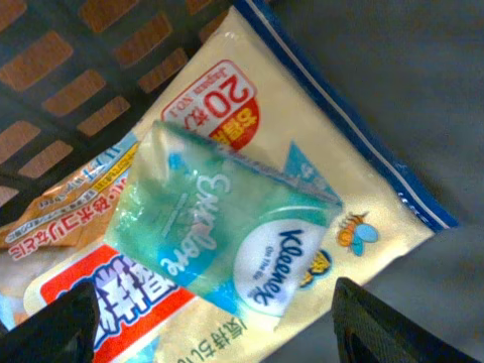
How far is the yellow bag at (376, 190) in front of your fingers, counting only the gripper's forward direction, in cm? 5.2 centimeters
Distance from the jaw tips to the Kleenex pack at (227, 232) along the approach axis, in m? 0.021 meters
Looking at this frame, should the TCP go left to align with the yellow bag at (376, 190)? No
